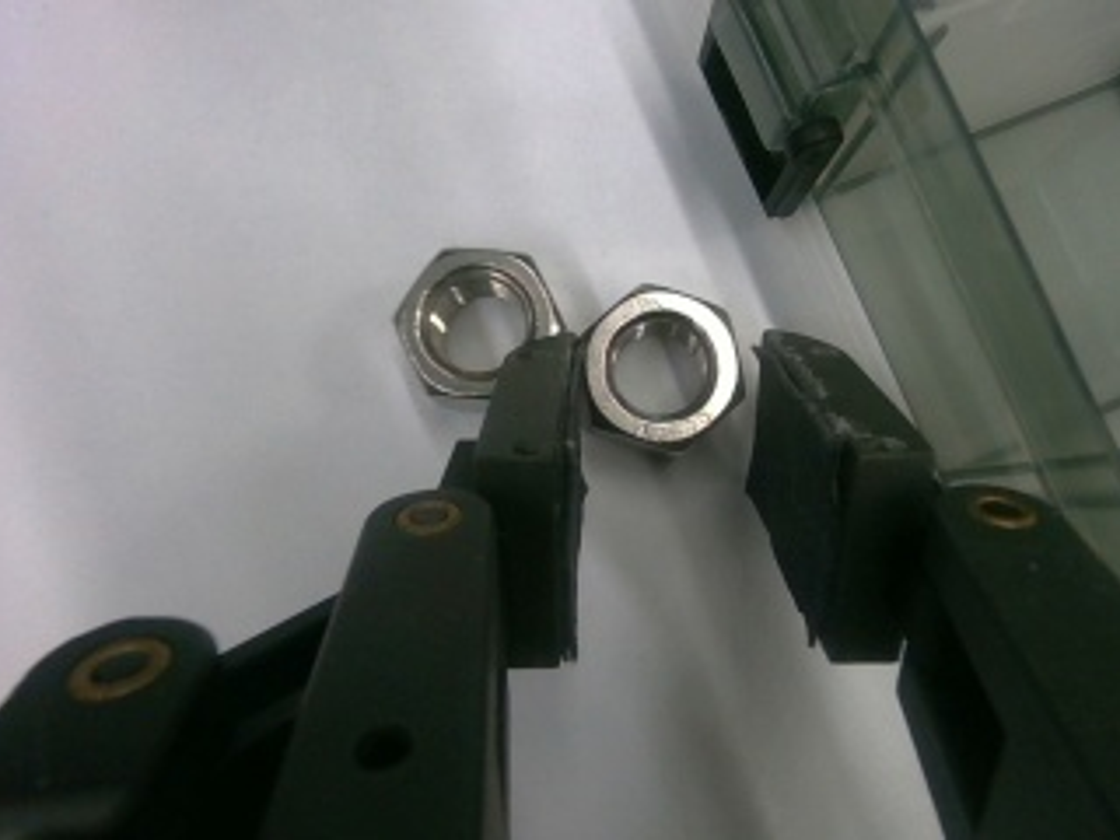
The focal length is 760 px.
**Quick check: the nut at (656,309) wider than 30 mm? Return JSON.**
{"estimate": false}

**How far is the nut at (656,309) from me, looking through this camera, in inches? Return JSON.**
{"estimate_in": 3.7}

